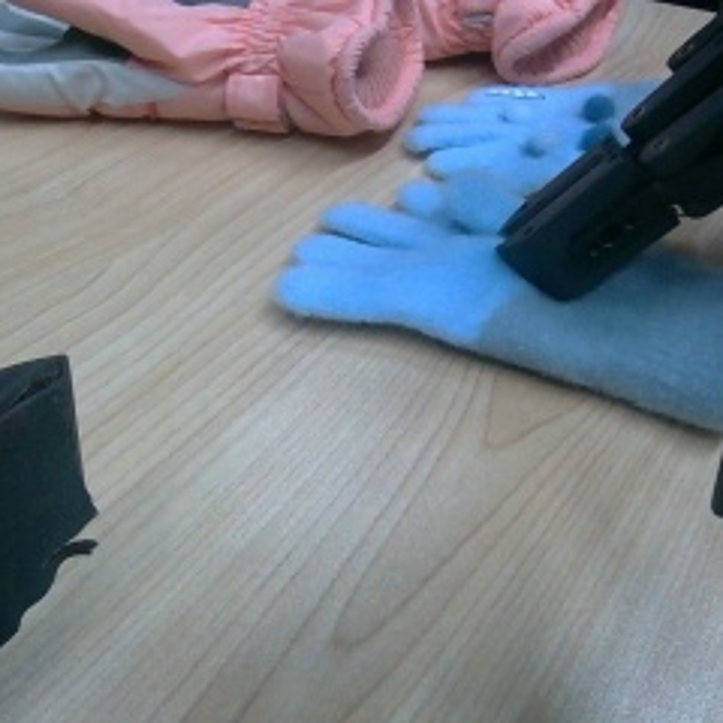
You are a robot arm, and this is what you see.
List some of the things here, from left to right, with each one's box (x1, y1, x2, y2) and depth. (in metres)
pink winter glove: [18, 0, 422, 136]; 0.228 m
light blue knit glove: [407, 81, 660, 196]; 0.253 m

